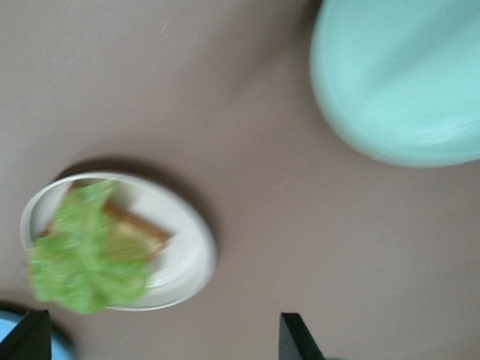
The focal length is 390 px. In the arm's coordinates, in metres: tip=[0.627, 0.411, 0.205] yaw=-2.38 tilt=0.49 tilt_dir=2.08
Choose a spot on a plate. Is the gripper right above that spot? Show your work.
Plate: at (183, 268)
Where the gripper would land: (210, 116)
Error right in the image ≈ -0.028 m
Error up in the image ≈ -0.181 m
Image right, in the arm's axes = (cos(yaw), sin(yaw)) = (cos(-2.38), sin(-2.38)) = (-0.724, -0.690)
Image up, in the arm's axes = (-sin(yaw), cos(yaw)) = (0.690, -0.724)
Move = error right × image right + error up × image up = -0.028 × (-0.724, -0.690) + (-0.181) × (0.690, -0.724) = (-0.105, 0.150) m
New position = tip + move = (0.627, 0.411) + (-0.105, 0.150) = (0.522, 0.561) m
Length of the move = √((-0.105)² + 0.150²) = 0.183 m
Lined up (within 0.02 m)? 0.183 ≥ 0.02, so no
